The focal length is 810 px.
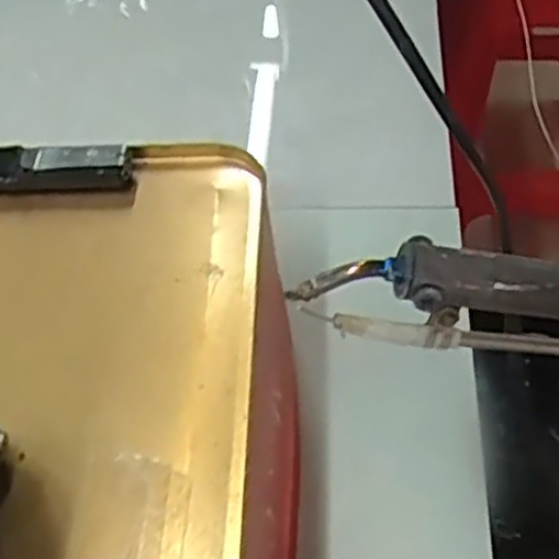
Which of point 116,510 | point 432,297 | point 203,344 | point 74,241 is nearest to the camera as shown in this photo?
point 432,297

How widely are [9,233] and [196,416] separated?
0.105 meters

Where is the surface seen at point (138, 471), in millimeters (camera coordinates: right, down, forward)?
(-38, 53, 226)

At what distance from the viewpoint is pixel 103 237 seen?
0.287 m

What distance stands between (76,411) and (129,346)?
0.027m

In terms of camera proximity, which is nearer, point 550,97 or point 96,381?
point 96,381

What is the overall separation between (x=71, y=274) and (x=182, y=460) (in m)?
0.087

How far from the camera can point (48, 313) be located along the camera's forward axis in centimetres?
27.3

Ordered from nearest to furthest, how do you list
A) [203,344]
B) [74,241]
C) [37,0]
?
[203,344]
[74,241]
[37,0]

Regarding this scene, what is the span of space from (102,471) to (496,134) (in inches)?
43.84

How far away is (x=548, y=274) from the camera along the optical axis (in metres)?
0.176

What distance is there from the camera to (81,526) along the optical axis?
0.220 m

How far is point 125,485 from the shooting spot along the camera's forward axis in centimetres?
22.4

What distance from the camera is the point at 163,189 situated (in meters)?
0.292

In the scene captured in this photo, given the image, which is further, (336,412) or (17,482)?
(336,412)

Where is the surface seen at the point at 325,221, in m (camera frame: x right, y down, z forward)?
(0.021, -0.026, 0.363)

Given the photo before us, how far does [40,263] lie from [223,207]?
2.57 inches

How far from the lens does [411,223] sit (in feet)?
1.166

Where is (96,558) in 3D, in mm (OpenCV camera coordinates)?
(-47, 72, 215)

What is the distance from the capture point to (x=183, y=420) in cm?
23.5

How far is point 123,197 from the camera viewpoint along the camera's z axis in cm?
29.1

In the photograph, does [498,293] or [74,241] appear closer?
[498,293]

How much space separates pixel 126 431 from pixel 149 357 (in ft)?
0.086
